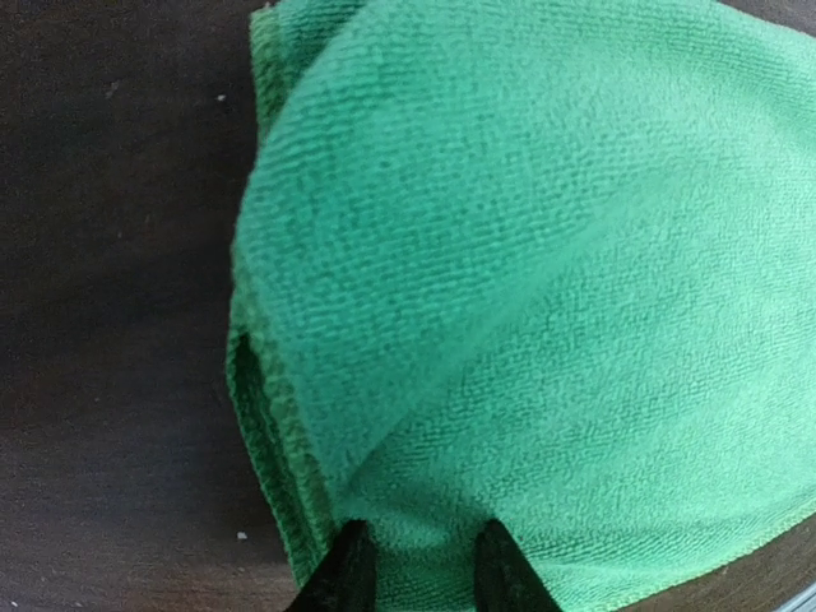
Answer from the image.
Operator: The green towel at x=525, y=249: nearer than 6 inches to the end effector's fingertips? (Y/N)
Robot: Y
